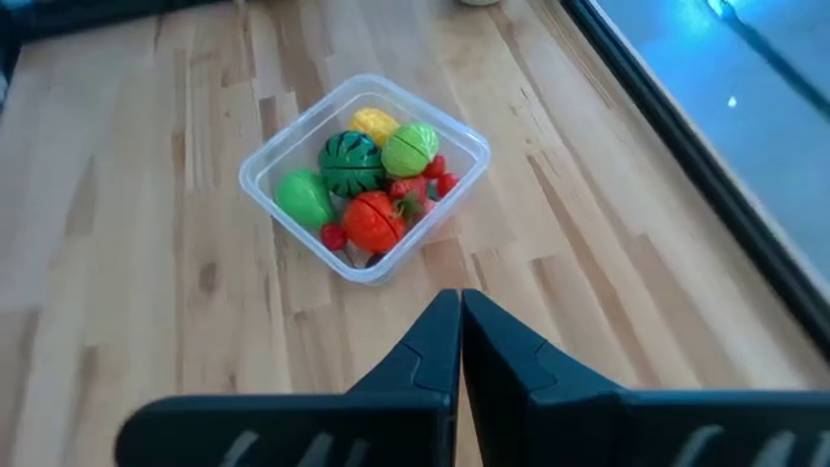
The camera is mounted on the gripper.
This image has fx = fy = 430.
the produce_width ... 57 mm
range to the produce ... 370 mm
